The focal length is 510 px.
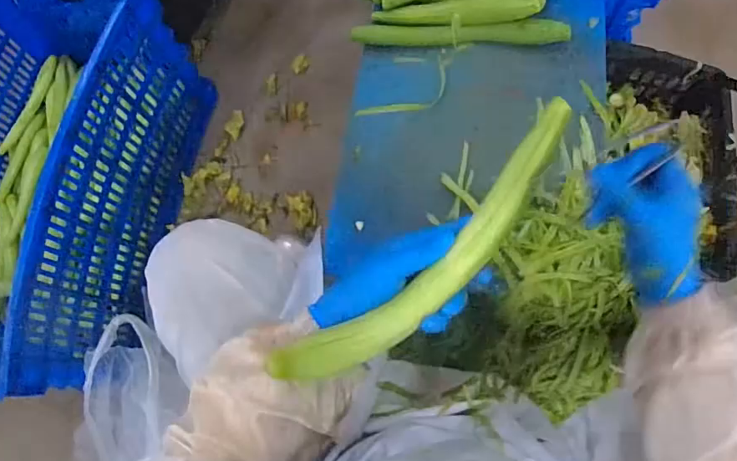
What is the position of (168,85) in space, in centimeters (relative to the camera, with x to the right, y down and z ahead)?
(-39.9, -27.2, 91.6)

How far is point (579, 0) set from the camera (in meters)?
0.65

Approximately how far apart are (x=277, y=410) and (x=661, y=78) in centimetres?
77.2

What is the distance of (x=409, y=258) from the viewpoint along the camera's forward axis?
0.41m

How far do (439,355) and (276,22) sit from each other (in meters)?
0.80

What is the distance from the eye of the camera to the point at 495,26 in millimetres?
625

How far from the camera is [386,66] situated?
0.66 m

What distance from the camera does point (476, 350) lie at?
822 millimetres

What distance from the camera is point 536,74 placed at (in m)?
0.64

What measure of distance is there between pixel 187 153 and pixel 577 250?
2.667 ft

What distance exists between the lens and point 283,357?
333mm

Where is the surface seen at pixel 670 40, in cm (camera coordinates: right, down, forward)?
(69.7, -47.1, 101.4)

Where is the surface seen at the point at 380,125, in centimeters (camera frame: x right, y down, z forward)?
(1.2, -13.2, 64.3)

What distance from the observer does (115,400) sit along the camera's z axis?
31.06 inches

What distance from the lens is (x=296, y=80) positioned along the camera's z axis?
1.06 m
